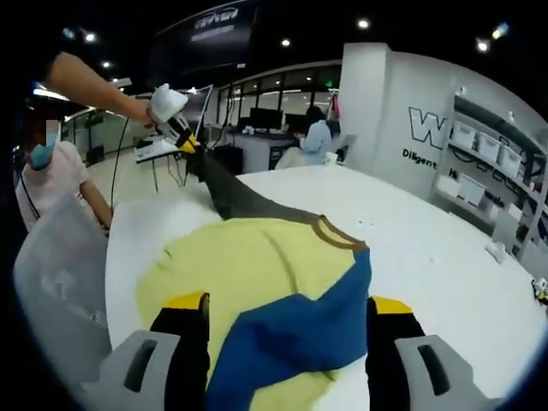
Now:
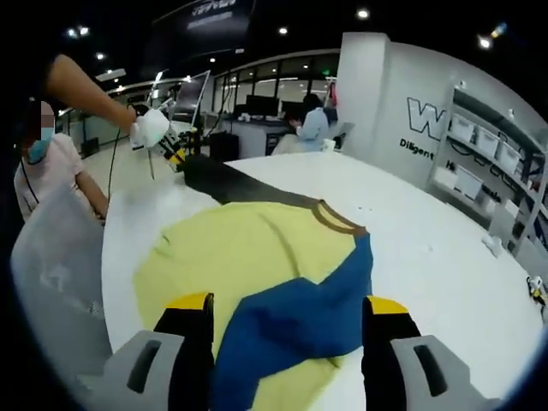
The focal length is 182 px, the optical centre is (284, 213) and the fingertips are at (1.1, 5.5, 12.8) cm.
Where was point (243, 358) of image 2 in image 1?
[240, 370]
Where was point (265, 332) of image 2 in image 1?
[263, 346]
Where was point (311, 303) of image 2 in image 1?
[309, 319]
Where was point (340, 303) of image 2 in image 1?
[337, 317]
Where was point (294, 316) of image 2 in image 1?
[293, 331]
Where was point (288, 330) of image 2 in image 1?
[287, 345]
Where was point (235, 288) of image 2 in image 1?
[233, 303]
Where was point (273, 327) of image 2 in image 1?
[271, 341]
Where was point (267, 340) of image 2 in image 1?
[265, 353]
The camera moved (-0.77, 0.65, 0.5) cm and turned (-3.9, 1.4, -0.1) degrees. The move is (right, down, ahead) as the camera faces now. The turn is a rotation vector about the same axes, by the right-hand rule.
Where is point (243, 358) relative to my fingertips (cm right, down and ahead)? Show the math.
Same point in image 1: (240, 370)
Lens distortion: too large to triangulate
Depth ≈ 14.1 cm
Right of the camera ≈ -4.3 cm
Down from the camera ≈ 15.0 cm
From the fingertips = (right, down, depth) − fingertips = (-4.3, 15.0, 14.1) − (1.1, 5.5, 12.8) = (-5.4, 9.5, 1.3) cm
Would the fingertips close on that exact spot? no
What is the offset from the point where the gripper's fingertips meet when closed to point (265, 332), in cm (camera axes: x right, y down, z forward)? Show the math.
Same point in image 1: (263, 346)
Lens distortion: too large to triangulate
Depth ≈ 16.6 cm
Right of the camera ≈ -2.0 cm
Down from the camera ≈ 12.9 cm
From the fingertips = (right, down, depth) − fingertips = (-2.0, 12.9, 16.6) − (1.1, 5.5, 12.8) = (-3.1, 7.4, 3.8) cm
Would the fingertips close on that exact spot? no
